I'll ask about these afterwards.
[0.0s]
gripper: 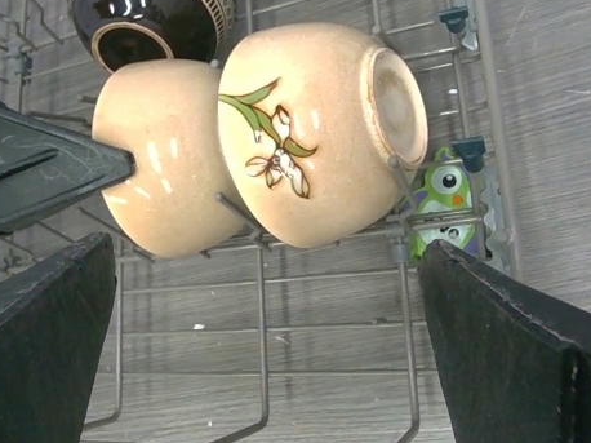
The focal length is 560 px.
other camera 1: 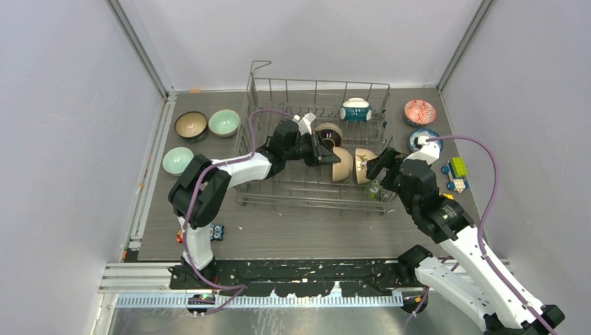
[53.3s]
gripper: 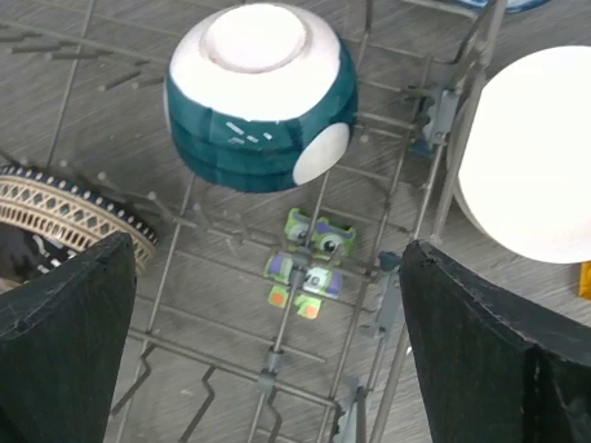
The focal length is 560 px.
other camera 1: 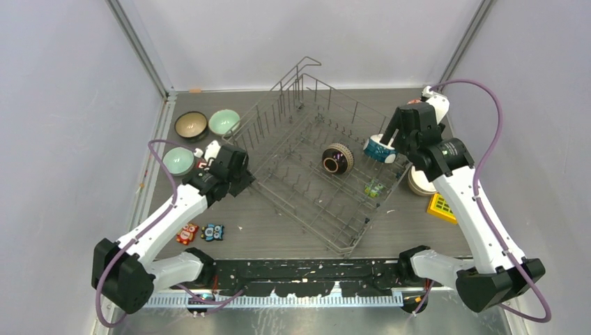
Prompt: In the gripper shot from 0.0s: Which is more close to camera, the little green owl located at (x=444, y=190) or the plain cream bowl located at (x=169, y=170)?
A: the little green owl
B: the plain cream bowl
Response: B

